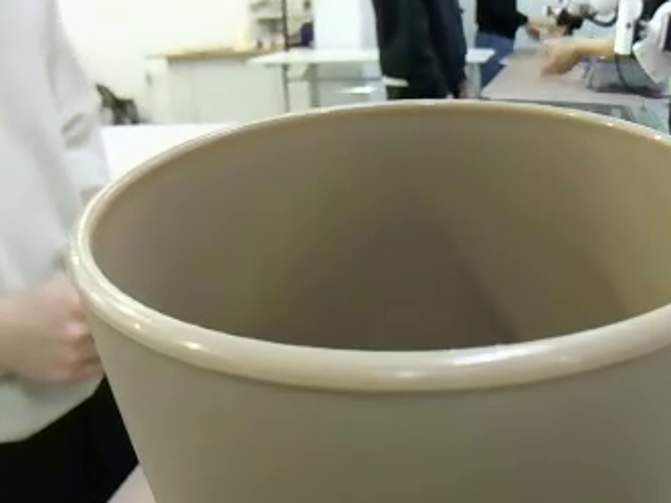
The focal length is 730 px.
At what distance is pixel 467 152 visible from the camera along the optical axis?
118mm

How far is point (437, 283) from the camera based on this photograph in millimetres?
128

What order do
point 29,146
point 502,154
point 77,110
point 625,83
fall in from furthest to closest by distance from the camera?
point 625,83, point 77,110, point 29,146, point 502,154

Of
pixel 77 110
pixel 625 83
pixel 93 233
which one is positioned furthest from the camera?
pixel 625 83

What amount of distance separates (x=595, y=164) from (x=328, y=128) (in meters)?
0.042

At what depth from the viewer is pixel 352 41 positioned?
12.673ft

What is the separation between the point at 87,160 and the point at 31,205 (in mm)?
187

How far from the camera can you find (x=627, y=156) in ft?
0.332

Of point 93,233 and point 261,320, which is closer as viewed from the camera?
point 93,233

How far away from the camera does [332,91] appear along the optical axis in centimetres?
384.6

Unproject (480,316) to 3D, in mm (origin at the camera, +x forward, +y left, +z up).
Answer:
(128, -25, -11)

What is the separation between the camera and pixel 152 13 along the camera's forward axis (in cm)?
469.1

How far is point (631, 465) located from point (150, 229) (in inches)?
2.66

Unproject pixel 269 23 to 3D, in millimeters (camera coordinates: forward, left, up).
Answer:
(4566, 429, 1459)

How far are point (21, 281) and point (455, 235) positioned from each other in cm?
54.7

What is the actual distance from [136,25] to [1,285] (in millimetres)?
4575

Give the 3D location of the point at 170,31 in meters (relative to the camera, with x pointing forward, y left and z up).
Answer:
(4.720, 1.107, 1.474)

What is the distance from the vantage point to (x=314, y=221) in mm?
120

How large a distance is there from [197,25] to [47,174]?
170.49 inches

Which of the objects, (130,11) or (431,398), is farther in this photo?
(130,11)

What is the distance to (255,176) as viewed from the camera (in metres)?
0.113

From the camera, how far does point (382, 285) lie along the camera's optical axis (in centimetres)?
12.7

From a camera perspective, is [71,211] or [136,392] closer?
[136,392]
